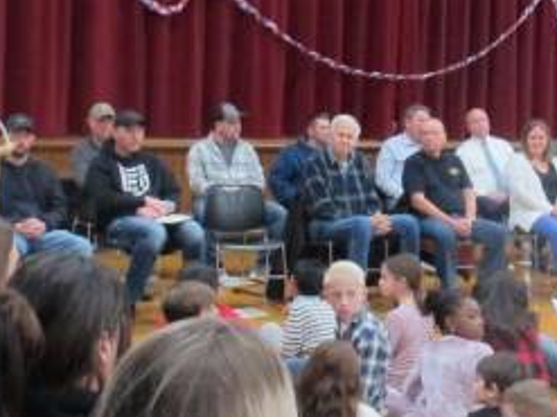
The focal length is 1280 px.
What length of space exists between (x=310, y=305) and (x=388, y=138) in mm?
4751

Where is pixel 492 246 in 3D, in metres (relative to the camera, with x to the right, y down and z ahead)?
(1.28, 0.23, 7.59)

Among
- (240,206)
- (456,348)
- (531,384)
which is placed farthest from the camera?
(240,206)

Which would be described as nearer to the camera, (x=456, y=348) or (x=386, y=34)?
(x=456, y=348)

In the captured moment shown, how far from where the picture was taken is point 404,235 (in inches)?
296

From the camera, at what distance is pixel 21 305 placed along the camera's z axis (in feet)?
5.94

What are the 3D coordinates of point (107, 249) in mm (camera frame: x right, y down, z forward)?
(-995, 235, 7521)

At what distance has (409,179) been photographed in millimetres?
7714

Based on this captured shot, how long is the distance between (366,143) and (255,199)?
2594 mm

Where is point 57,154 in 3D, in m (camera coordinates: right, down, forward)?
(-1.49, -0.37, 8.72)

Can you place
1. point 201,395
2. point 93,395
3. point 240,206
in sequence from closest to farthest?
point 201,395, point 93,395, point 240,206

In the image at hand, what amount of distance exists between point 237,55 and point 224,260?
1839 mm

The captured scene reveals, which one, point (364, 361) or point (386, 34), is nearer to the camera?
point (364, 361)

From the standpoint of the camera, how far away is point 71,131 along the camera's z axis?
9012 mm

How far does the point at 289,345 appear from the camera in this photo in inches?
188

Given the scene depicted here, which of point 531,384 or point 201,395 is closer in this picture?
point 201,395

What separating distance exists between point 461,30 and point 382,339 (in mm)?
6257

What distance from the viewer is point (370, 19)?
33.0 feet

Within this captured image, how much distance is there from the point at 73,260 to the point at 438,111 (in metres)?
8.61

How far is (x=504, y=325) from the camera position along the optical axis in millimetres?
4737

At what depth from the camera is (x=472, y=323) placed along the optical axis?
4506 millimetres

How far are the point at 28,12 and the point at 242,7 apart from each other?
1.61 metres

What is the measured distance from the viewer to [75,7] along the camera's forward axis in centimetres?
900
